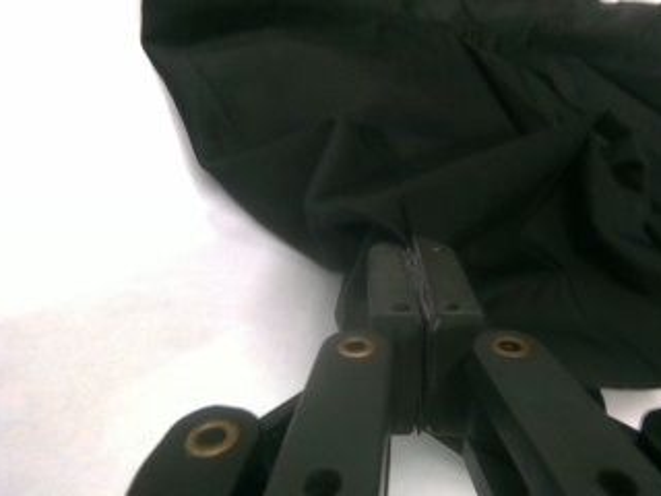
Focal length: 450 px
Prompt: distance camera the spot at (597, 168)
Answer in a sentence.
Response: The spot at (597, 168) sits 7.3 inches from the camera.

Prompt: How distant is the spot at (560, 335) from the spot at (240, 106)? Answer in a sentence.
Response: Taking depth into account, the spot at (240, 106) and the spot at (560, 335) are 6.2 inches apart.

Prompt: What's the camera-distance offset of the spot at (240, 106) beyond the spot at (298, 267)? Answer in a sentence.
Response: The distance from the camera to the spot at (240, 106) minus the distance to the spot at (298, 267) comes out to 1.0 inches.

Prompt: Estimate how far the spot at (54, 58) lies from the spot at (298, 267) in the physical scene. Answer in a sentence.
Response: In the real scene, the spot at (298, 267) and the spot at (54, 58) are separated by 4.9 inches, point to point.

Prompt: How much depth separates the spot at (490, 356) from the spot at (54, 58)? Answer in a sentence.
Response: Measured from the camera, the spot at (54, 58) sits behind the spot at (490, 356) by 4.4 inches.

Prompt: What's the range from the camera to the spot at (560, 335)? Answer in a sentence.
Response: The spot at (560, 335) has a depth from the camera of 6.5 inches.

